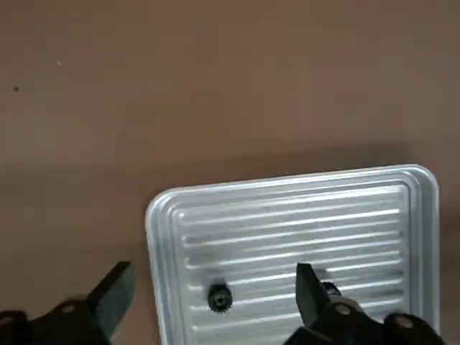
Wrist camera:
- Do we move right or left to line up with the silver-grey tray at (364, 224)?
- Right
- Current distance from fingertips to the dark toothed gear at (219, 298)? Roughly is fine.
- 109 millimeters
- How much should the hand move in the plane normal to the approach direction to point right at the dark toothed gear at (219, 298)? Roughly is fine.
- Left: 4 millimeters, down: 70 millimeters
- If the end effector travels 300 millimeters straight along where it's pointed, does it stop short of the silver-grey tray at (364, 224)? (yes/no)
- No
